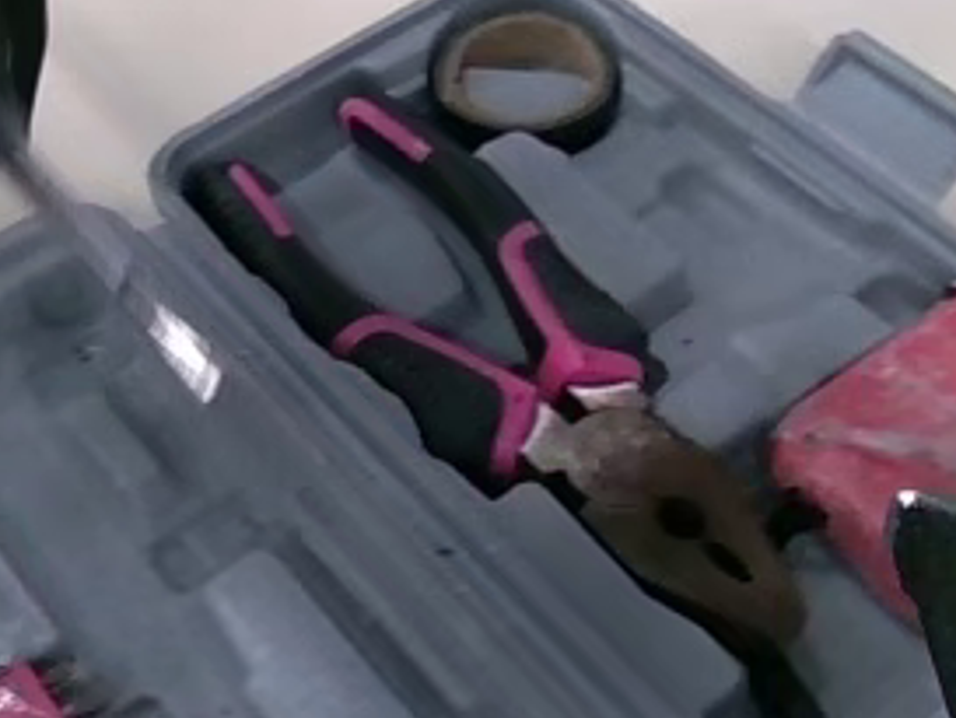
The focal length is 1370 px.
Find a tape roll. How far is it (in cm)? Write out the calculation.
Position in the image: (516, 71)
Opposite edges: (431, 74), (620, 81)
Span in the image = √((620 - 431)² + (81 - 74)²) = 189 px
True span ≈ 4.4 cm
Depth = focal length · true span / span in the image = 1370 · 4.4 / 189 = 31.9 cm
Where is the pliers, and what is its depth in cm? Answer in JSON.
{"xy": [569, 429], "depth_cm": 25.9}
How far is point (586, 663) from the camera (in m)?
0.233
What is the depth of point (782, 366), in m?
0.264
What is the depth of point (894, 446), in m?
0.242
